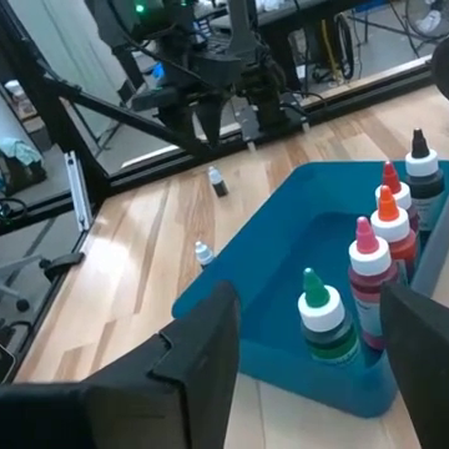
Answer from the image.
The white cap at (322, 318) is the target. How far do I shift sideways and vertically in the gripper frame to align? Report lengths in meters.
right: 0.020 meters, down: 0.084 meters
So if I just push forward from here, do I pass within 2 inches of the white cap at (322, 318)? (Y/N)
N
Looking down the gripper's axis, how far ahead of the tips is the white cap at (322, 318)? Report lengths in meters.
0.118 meters
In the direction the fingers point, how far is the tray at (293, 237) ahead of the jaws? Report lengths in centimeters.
34.8 centimeters
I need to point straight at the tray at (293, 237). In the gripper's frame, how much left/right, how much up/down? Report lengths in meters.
right: 0.014 meters, down: 0.124 meters
